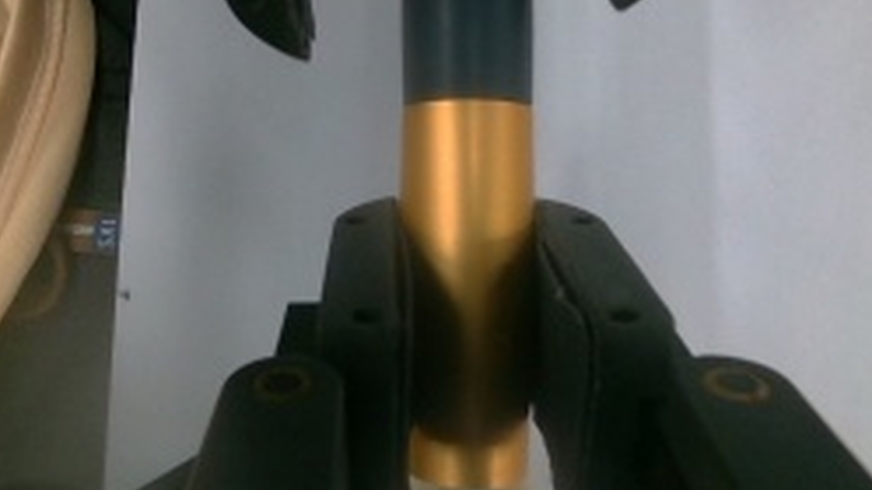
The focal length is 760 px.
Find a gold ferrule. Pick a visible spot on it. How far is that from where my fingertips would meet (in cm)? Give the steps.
Where the fingertips would meet: pixel (454, 260), depth ≈ 11.2 cm
Gold ferrule: pixel (471, 138), depth ≈ 8.6 cm
Ahead = object depth - fingertip depth = 8.6 - 11.2 = -2.6 cm
Right of the fingertips ≈ 0.0 cm
Down from the fingertips ≈ -1.5 cm
Straight-line distance = √(ahead² + right² + down²) = √((-2.6)² + 0.0² + (-1.5)²) = 3.0 cm
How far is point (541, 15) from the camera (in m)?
0.153
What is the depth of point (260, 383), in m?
0.064
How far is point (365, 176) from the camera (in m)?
0.157
